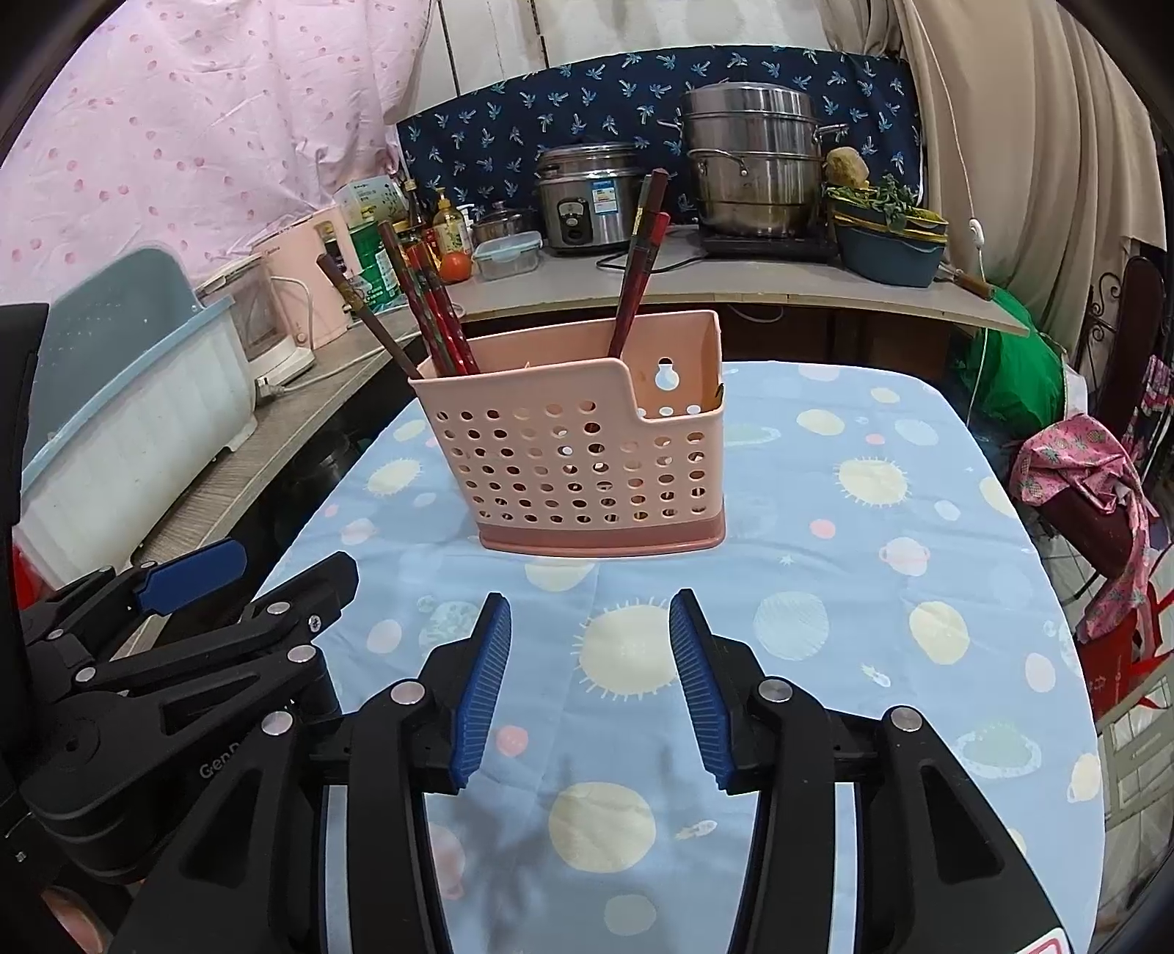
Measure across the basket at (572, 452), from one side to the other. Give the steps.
Physical size ≈ 16.0 cm
Edges: (563, 324), (580, 556)
Apparent size = √((580 − 563)² + (556 − 324)²) = 233 px
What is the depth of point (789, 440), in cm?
37.9
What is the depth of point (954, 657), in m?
0.198
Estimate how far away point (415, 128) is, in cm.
94.0
